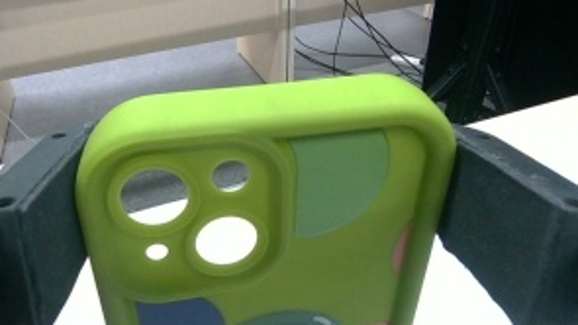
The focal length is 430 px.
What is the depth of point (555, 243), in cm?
6.6
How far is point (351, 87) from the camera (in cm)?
8.6
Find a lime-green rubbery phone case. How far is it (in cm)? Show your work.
Location: (337, 143)
Edge pixels: (79, 212), (439, 212)
Span in the image = 439 - 79 = 360 px
Physical span ≈ 7.4 cm
Distance = focal length · physical span / span in the image = 430 · 7.4 / 360 = 8.8 cm
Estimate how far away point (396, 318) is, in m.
0.10
